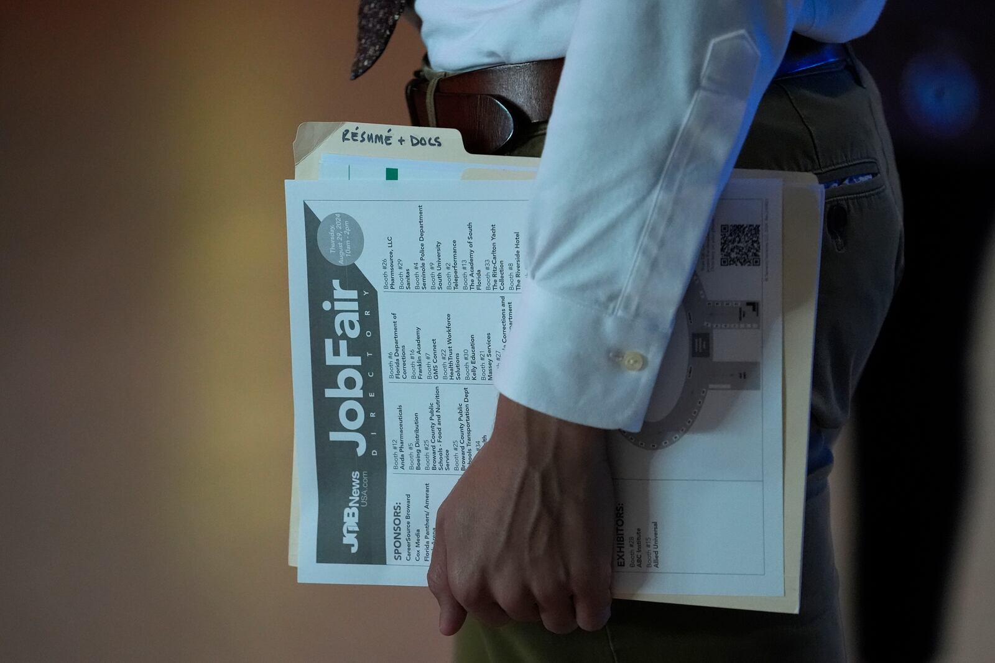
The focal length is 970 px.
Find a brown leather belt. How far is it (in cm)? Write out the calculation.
Position in the image: (533, 94)
Endpoints: (411, 112), (847, 50)
Size in the image = √((847 - 411)² + (112 - 50)²) = 440 px
Physical size ≈ 25.4 cm
Distance = focal length × physical size / size in the image = 970 × 25.4 / 440 = 56.0 cm
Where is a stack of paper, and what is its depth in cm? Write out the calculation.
Position in the image: (446, 342)
Endpoints: (291, 298), (804, 449)
Size in the image = √((804 - 291)² + (449 - 298)²) = 535 px
Physical size ≈ 31.0 cm
Distance = focal length × physical size / size in the image = 970 × 31.0 / 535 = 56.2 cm
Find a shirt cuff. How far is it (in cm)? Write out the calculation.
Position in the image: (580, 362)
Endpoints: (509, 336), (652, 386)
Size in the image = √((652 - 509)² + (386 - 336)²) = 151 px
Physical size ≈ 7.5 cm
Distance = focal length × physical size / size in the image = 970 × 7.5 / 151 = 48.2 cm
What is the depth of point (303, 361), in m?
0.59
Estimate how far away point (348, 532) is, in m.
0.60
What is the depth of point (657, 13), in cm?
44.9
